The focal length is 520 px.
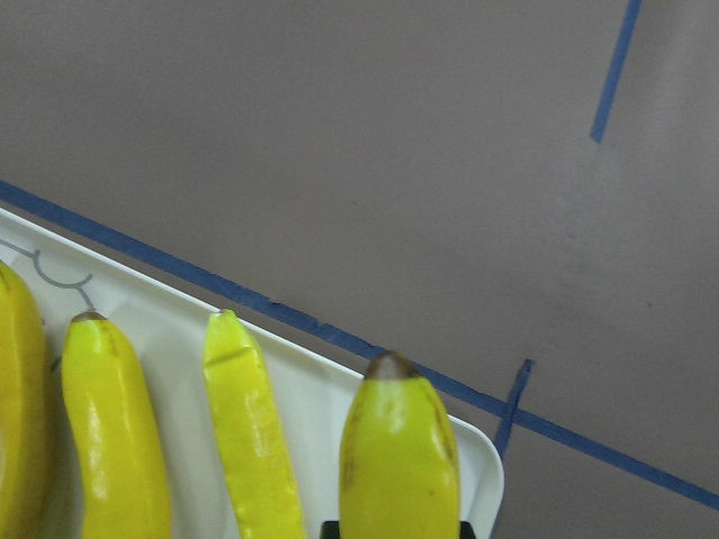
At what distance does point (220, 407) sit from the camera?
0.839 feet

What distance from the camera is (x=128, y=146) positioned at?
0.980ft

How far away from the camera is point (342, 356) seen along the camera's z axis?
0.311m

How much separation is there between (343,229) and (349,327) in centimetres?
6.0

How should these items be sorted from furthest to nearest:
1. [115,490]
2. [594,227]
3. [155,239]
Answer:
[594,227]
[155,239]
[115,490]

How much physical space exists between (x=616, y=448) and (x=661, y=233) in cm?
15.7

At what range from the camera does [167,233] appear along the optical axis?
29.7 cm

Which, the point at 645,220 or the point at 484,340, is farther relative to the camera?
the point at 645,220

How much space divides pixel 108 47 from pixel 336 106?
0.449 ft

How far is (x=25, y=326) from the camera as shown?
0.247m

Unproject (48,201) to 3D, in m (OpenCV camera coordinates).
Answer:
(-0.170, -0.039, 0.285)

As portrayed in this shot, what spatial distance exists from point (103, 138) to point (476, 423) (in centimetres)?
27.9

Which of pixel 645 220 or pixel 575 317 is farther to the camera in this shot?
pixel 645 220

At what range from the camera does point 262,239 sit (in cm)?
31.0

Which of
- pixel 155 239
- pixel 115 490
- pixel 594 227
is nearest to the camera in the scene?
pixel 115 490

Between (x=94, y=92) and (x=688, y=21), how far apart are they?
441 mm

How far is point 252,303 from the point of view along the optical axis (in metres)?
0.303

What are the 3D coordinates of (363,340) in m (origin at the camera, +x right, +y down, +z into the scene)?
(0.002, 0.041, 0.316)

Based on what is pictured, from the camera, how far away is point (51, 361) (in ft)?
0.895

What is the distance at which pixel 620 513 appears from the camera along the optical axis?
34.1 cm

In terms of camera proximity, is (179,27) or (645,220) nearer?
(179,27)

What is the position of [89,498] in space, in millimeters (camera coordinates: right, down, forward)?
(-124, 103, 238)

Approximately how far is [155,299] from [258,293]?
0.056 metres
